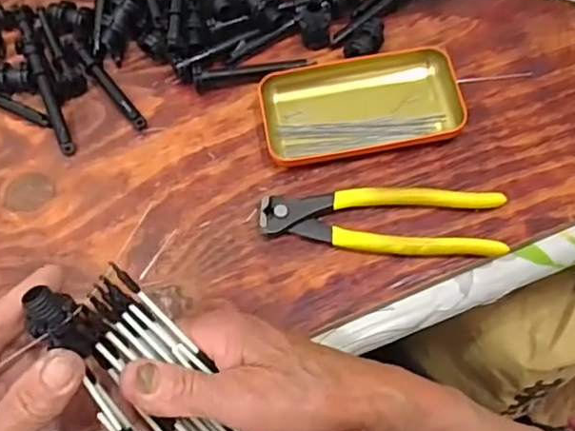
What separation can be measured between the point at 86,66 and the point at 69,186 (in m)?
0.101

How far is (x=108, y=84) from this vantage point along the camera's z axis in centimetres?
49.3

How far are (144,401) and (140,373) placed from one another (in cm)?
1.4

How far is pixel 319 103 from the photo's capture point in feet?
1.566

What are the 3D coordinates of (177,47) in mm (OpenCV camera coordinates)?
(-84, -129, 487)

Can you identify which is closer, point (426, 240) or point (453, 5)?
point (426, 240)

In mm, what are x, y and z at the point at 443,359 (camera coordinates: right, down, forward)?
(170, 157, 677)

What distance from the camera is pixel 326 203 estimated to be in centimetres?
43.7

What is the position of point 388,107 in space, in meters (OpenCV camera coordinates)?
(0.077, -0.081, 0.475)

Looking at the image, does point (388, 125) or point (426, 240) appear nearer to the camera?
point (426, 240)

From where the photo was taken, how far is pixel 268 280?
42.5cm

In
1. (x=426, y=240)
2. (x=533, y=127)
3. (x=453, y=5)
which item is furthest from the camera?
(x=453, y=5)

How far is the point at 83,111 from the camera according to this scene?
49.7 cm

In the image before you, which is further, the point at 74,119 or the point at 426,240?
the point at 74,119

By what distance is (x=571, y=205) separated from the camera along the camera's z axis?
43.6 centimetres

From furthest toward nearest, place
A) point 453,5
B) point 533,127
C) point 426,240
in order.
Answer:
point 453,5
point 533,127
point 426,240

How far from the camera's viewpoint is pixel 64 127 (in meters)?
0.479

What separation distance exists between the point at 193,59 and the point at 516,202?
0.265 metres

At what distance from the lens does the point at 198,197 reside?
456 millimetres

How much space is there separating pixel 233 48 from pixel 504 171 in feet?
0.747

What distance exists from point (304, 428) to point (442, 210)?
0.673 feet

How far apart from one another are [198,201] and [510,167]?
228 millimetres

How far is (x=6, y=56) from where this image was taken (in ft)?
1.706
